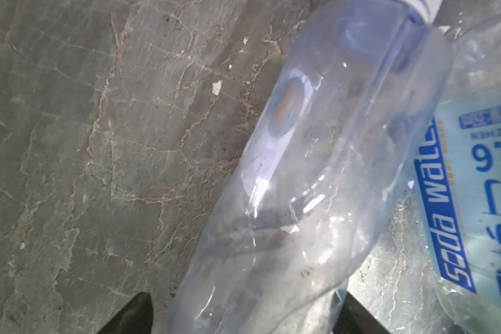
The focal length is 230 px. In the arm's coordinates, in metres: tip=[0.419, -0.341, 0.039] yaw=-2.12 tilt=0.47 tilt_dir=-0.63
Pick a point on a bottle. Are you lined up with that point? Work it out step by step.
Bottle: pixel (492, 164)
Spot straight below the gripper: (238, 281)
Error right in the picture ≈ 0.086 m
Error up in the picture ≈ 0.054 m
Picture right, in the arm's axes = (cos(yaw), sin(yaw)) = (cos(-2.12), sin(-2.12)) = (-0.522, -0.853)
Picture up, in the arm's axes = (-sin(yaw), cos(yaw)) = (0.853, -0.522)
Move = error right * picture right + error up * picture up = 0.086 * (-0.522, -0.853) + 0.054 * (0.853, -0.522) = (0.001, -0.102) m
Target = tip + move = (0.419, -0.341) + (0.001, -0.102) = (0.420, -0.443) m
Distance to move = sqrt(0.001^2 + (-0.102)^2) = 0.102 m
Lined up (within 0.02 m)? 0.102 >= 0.02, so no
